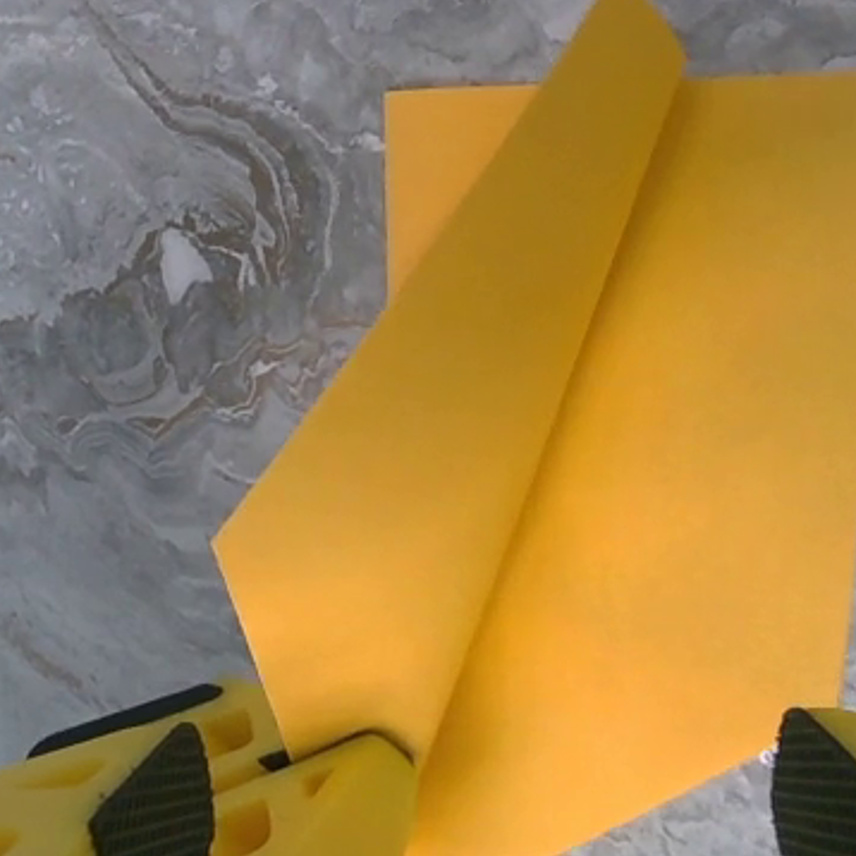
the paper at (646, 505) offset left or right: Right by 2.7 cm.
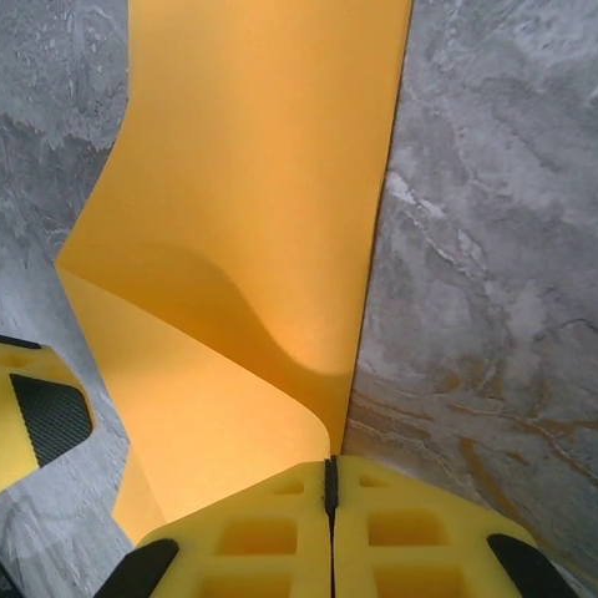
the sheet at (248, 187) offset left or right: Left by 1.8 cm.
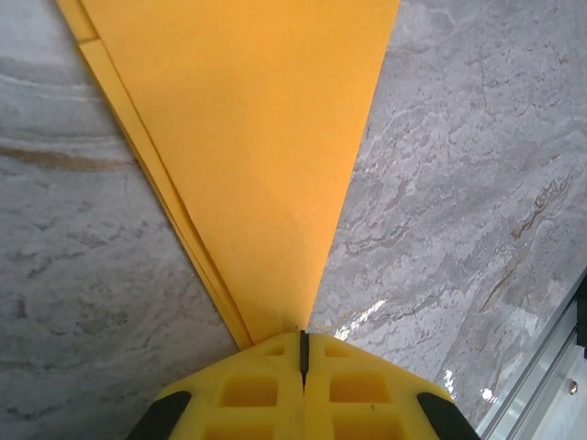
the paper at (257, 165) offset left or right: Left by 1.0 cm.
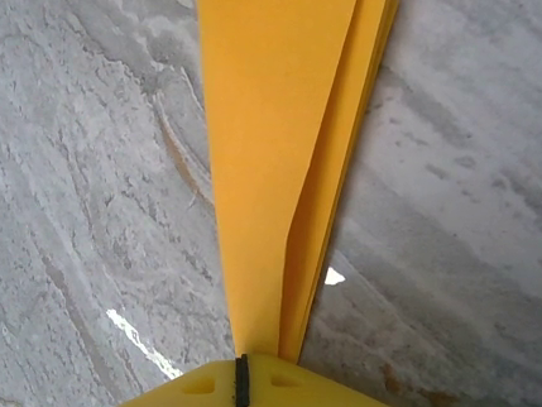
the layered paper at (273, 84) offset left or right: Right by 0.5 cm.
